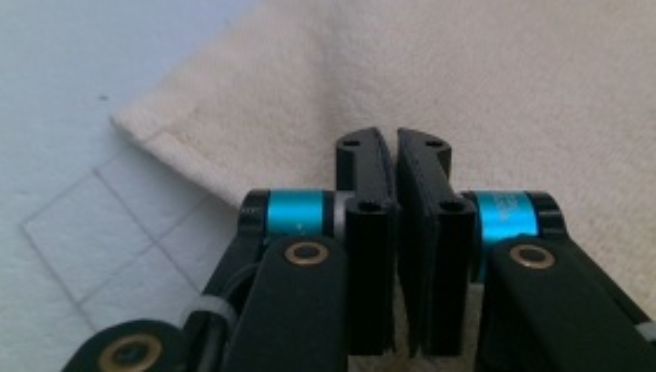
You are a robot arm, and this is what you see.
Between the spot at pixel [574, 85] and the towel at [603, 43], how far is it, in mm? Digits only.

19

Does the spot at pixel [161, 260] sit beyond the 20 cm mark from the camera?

no

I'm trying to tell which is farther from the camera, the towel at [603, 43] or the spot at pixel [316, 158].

towel at [603, 43]

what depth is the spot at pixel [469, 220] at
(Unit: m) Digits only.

0.076

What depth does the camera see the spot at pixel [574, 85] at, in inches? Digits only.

5.4

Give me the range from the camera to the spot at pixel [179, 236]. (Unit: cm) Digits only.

11.7

